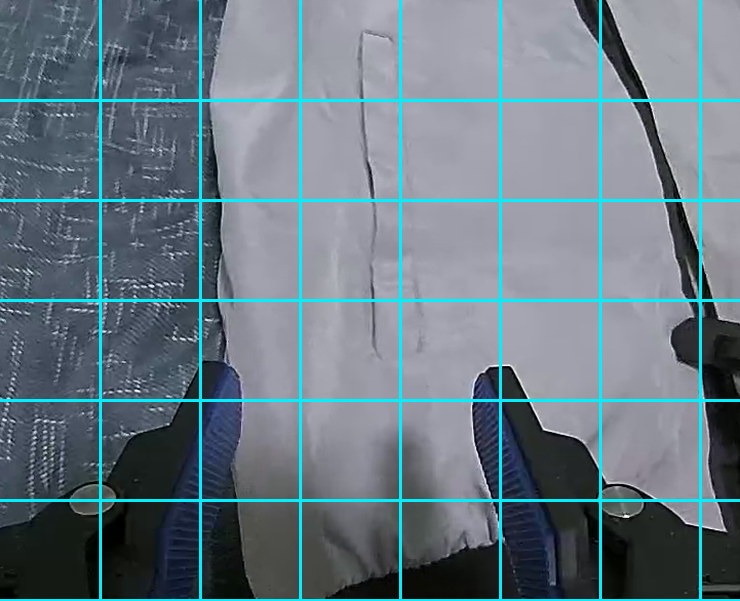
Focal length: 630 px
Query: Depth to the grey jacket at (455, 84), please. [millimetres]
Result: 260 mm.
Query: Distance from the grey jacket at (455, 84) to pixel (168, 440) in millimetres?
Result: 214 mm.
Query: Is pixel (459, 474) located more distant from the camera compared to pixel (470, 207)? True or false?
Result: False.
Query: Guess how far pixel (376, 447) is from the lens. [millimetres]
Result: 180 mm.
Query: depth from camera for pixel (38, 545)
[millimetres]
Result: 67 mm.
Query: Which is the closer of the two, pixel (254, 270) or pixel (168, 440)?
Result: Pixel (168, 440).
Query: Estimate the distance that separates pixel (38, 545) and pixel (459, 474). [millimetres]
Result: 139 mm.
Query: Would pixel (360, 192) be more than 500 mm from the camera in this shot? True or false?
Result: False.
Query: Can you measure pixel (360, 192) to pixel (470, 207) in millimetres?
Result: 45 mm.
